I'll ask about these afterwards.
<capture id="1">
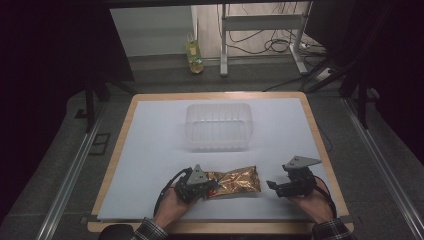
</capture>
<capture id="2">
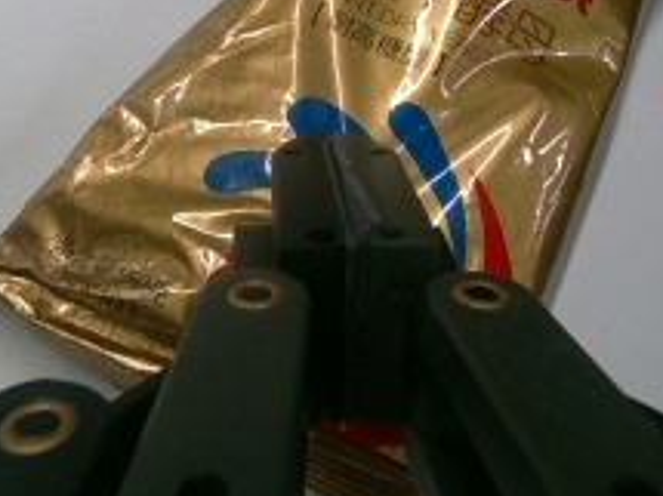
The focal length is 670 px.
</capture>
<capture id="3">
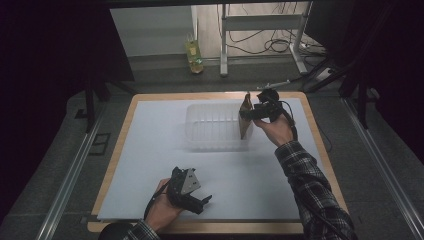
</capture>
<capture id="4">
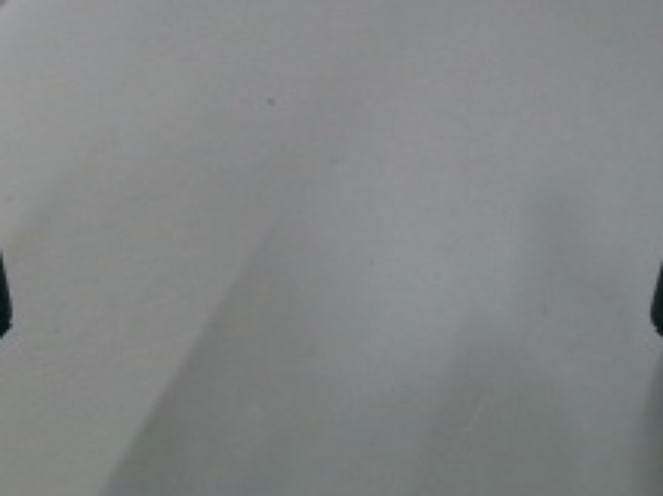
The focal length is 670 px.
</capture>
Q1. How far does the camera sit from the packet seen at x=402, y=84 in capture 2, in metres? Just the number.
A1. 0.115

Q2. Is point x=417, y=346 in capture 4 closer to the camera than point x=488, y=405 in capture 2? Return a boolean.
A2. false

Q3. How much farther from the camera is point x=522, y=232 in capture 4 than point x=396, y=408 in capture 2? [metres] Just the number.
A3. 0.047

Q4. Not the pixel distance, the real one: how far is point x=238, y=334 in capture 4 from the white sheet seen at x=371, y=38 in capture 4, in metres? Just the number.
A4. 0.078

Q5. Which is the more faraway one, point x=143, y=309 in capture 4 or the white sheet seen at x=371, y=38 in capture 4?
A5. white sheet seen at x=371, y=38 in capture 4

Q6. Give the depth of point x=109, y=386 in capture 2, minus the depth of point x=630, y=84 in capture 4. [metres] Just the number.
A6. -0.041

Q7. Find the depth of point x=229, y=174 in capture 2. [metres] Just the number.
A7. 0.103

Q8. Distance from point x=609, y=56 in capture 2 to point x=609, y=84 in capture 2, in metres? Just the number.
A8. 0.006

